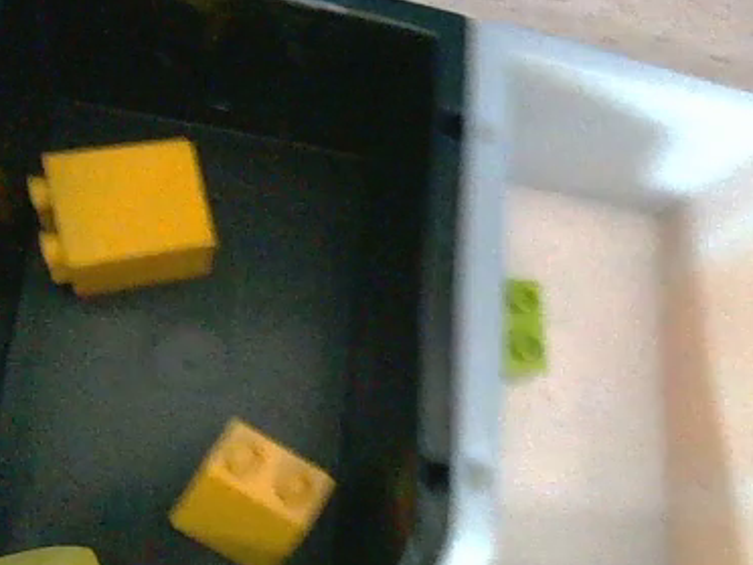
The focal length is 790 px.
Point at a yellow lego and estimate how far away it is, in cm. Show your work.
Position in the image: (124, 213)
Endpoints: (41, 229), (207, 201)
Apparent size = sqrt((207 - 41)**2 + (229 - 201)**2) = 168 px
Physical size ~ 4.6 cm
Distance = focal length * physical size / apparent size = 790 * 4.6 / 168 = 21.6 cm
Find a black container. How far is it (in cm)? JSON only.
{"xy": [21, 416], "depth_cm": 21.9}
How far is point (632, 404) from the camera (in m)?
0.293
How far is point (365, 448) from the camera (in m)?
0.225
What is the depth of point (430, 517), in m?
0.179
